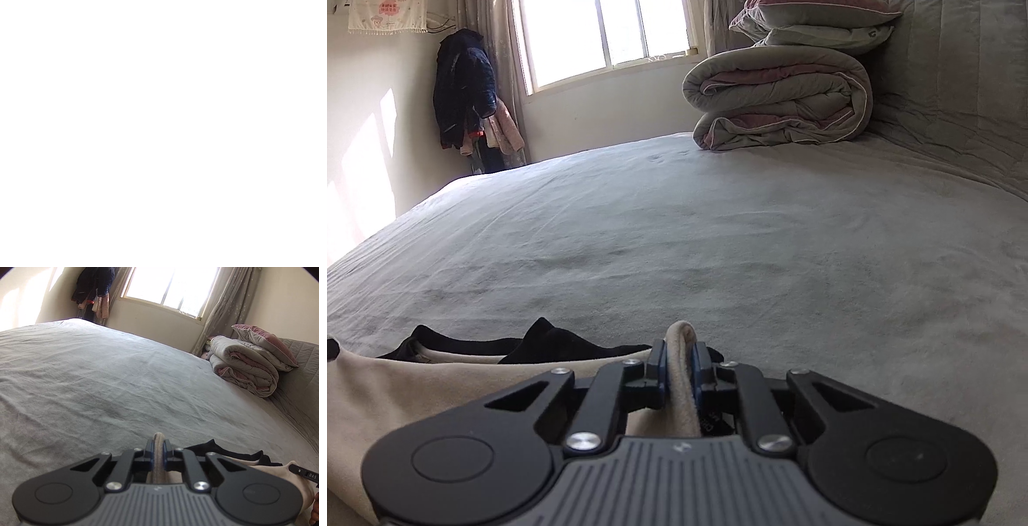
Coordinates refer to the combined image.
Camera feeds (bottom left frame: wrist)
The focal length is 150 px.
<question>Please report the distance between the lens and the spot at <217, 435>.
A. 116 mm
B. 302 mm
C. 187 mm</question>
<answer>B</answer>
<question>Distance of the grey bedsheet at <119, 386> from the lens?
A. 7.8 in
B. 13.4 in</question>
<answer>B</answer>
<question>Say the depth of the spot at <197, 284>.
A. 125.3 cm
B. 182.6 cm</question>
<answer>B</answer>
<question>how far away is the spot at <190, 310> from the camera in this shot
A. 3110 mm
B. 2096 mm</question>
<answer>B</answer>
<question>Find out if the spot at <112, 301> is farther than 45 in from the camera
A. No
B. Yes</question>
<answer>B</answer>
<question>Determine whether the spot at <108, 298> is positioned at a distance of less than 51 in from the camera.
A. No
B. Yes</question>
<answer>A</answer>
